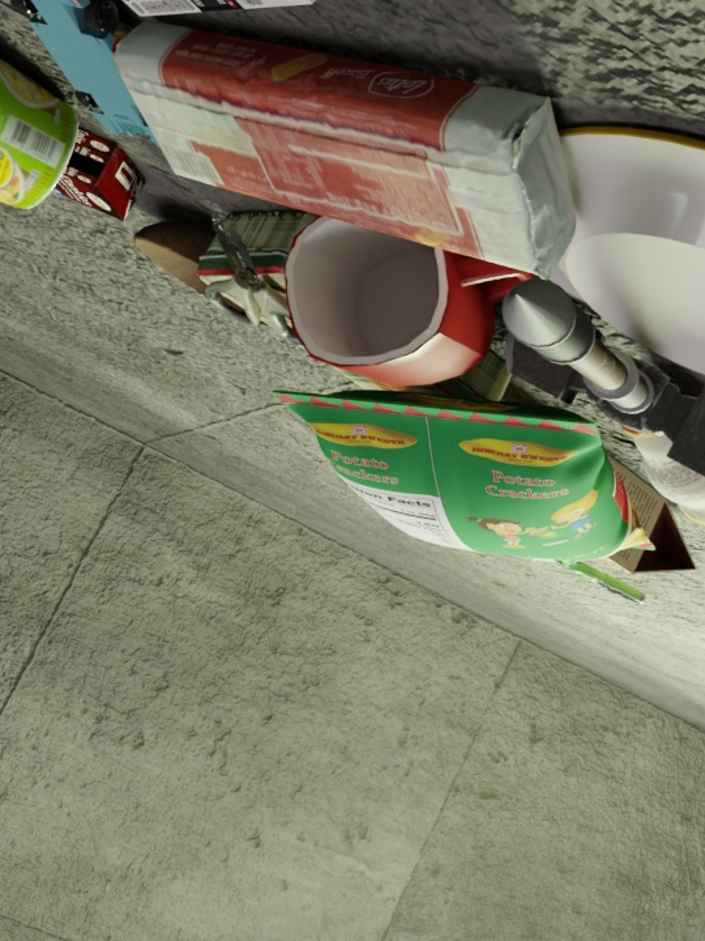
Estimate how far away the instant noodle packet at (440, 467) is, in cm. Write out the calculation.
Opposite edges: (279, 394), (646, 541)
Real span ≈ 26.1 cm
Span in pixels = √((646 − 279)² + (541 − 394)²) = 395 px
Focal length ≈ 1200 px
Distance from the camera = focal length × real span / span in pixels = 1200 × 26.1 / 395 = 79.3 cm
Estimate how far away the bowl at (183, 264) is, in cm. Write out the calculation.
Opposite edges: (134, 234), (284, 325)
Real span ≈ 12.6 cm
Span in pixels = √((284 − 134)² + (325 − 234)²) = 175 px
Distance from the camera = focal length × real span / span in pixels = 1200 × 12.6 / 175 = 86.4 cm
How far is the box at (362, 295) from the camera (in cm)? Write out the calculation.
Opposite edges: (199, 277), (503, 364)
Real span ≈ 21.4 cm
Span in pixels = √((503 − 199)² + (364 − 277)²) = 316 px
Distance from the camera = focal length × real span / span in pixels = 1200 × 21.4 / 316 = 81.3 cm
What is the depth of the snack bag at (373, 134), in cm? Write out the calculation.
Opposite edges: (117, 70), (572, 196)
Real span ≈ 20.9 cm
Span in pixels = √((572 − 117)² + (196 − 70)²) = 472 px
Distance from the camera = focal length × real span / span in pixels = 1200 × 20.9 / 472 = 53.1 cm
